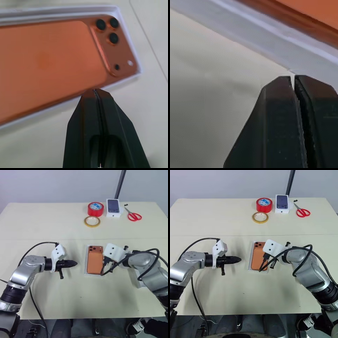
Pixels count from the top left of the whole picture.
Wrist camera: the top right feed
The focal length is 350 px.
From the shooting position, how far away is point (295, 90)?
0.286 feet

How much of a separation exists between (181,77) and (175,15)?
0.120 ft

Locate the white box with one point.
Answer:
[244,25]

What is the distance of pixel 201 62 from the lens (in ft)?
0.510

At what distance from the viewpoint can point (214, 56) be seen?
6.24 inches

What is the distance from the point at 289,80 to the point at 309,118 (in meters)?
0.019

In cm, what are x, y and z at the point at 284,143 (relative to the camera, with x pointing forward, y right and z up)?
(6.5, 0.6, -1.1)

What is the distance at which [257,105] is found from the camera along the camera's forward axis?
0.079 m

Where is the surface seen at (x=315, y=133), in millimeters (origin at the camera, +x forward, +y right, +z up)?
(67, 12, -10)

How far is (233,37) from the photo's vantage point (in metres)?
0.161

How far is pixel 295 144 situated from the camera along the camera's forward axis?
0.065 m

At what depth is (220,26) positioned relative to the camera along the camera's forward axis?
159 millimetres

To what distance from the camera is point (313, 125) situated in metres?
0.070
